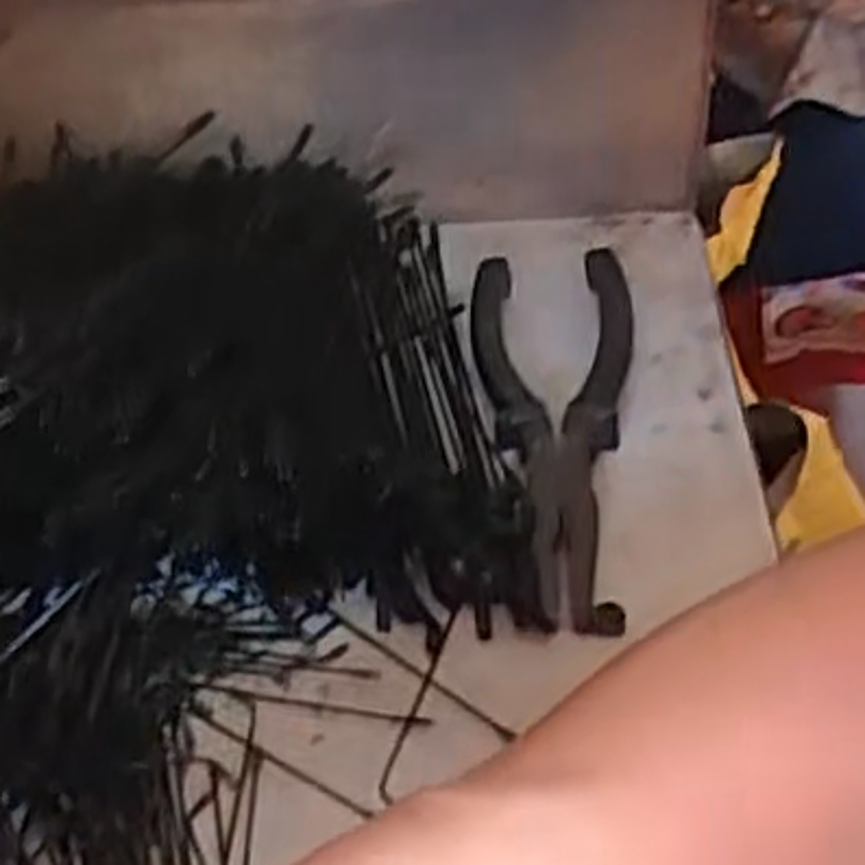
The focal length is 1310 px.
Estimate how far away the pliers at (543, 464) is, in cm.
46.0
